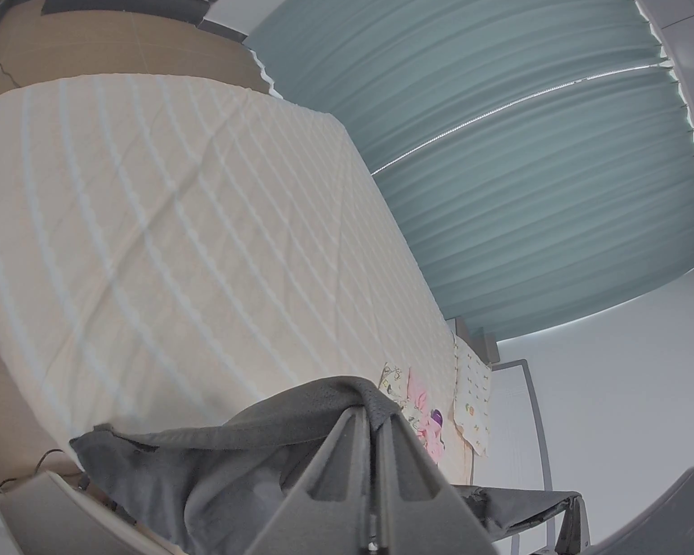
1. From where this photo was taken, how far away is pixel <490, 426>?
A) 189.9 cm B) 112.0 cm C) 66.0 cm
B)
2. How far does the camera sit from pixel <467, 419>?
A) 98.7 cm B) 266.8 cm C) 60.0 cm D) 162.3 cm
A)
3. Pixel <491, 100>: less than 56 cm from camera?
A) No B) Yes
A)
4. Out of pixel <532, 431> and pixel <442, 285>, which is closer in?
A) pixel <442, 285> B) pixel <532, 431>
B)
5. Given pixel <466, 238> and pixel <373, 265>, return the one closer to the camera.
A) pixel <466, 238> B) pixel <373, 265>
B)
